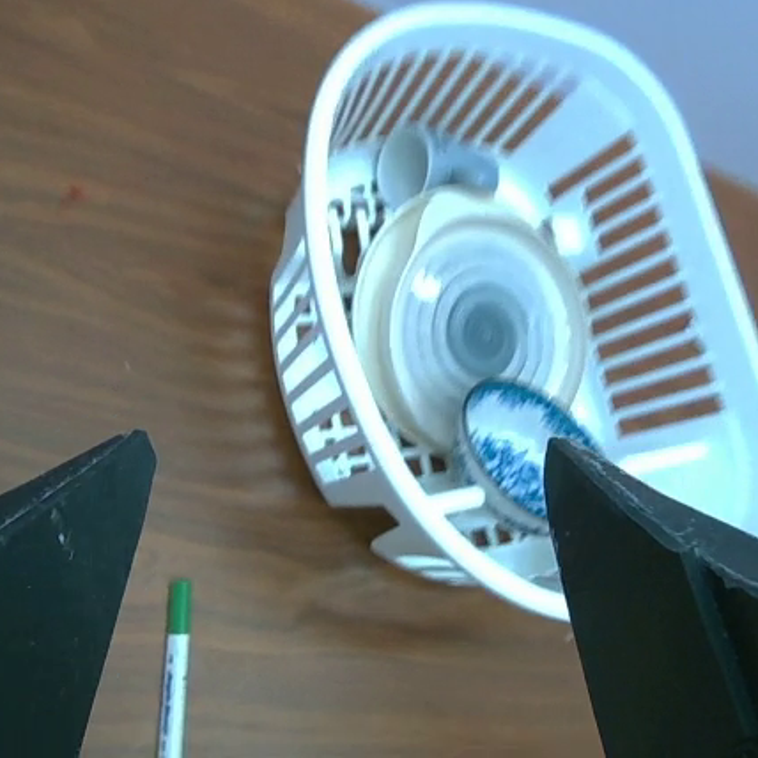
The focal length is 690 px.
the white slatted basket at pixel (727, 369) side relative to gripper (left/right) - right
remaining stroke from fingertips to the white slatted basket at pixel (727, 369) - 23.4 centimeters
